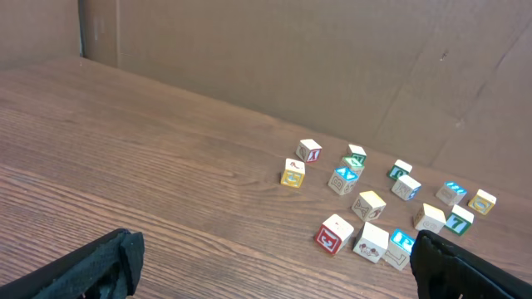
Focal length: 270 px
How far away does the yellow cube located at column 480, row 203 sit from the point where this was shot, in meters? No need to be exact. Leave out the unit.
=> 0.49
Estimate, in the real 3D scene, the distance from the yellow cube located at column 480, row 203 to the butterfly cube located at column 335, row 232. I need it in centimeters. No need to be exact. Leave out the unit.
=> 37
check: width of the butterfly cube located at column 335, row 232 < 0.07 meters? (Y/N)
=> Y
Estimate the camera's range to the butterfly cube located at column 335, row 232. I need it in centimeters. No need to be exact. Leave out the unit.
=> 31
